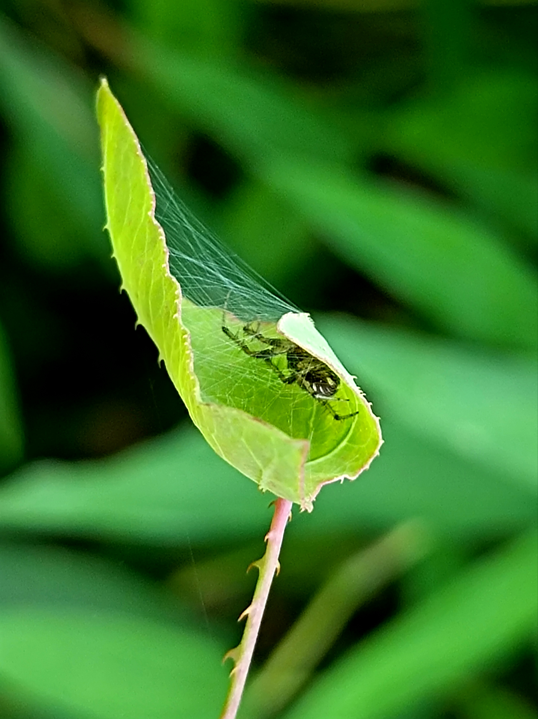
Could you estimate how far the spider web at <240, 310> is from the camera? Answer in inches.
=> It's 4.8 in away.
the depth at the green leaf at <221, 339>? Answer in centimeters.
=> Depth: 10.2 cm.
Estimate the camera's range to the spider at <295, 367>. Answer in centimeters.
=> The depth is 10.6 cm.
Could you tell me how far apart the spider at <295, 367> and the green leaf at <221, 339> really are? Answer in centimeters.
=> Approximately 0.8 cm.
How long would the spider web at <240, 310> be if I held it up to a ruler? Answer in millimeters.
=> It's about 32 mm long.
